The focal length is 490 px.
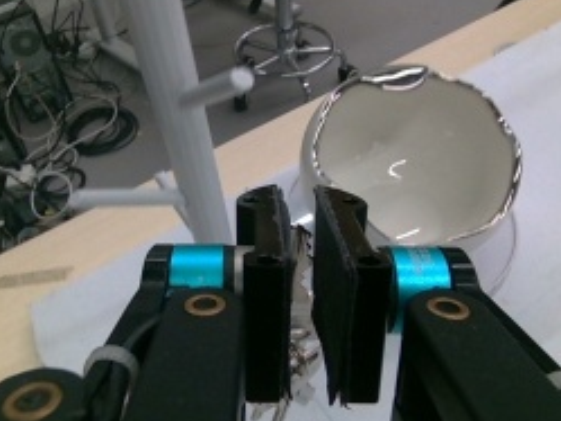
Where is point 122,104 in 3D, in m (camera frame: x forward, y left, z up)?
(1.596, 0.527, 0.353)

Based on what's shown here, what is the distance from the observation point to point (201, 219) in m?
0.231

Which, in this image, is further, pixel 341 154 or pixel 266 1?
pixel 266 1

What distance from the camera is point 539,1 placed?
63.3cm

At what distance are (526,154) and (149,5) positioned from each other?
0.370 m

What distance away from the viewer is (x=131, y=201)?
0.670 feet

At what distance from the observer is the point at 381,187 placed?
1.217 feet

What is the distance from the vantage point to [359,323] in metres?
0.081

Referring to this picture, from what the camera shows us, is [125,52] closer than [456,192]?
No

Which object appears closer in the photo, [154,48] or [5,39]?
[154,48]

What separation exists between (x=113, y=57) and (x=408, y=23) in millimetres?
1095

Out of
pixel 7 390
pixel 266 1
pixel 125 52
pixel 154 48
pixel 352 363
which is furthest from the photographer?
pixel 266 1

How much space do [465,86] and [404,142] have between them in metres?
0.060

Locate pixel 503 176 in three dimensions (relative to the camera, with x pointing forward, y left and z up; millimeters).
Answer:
(310, -137, 21)

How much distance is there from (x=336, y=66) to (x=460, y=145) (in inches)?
54.10

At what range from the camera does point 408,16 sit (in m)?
1.873

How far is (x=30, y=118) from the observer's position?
5.107 feet

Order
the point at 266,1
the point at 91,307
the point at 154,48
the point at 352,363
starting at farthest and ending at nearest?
the point at 266,1 → the point at 91,307 → the point at 154,48 → the point at 352,363

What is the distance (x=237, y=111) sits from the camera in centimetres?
153.5

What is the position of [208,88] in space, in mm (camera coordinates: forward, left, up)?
(155, 23, 39)

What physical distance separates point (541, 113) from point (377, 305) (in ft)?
1.488

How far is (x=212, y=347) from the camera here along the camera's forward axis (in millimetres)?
61

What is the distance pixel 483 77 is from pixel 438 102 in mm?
198
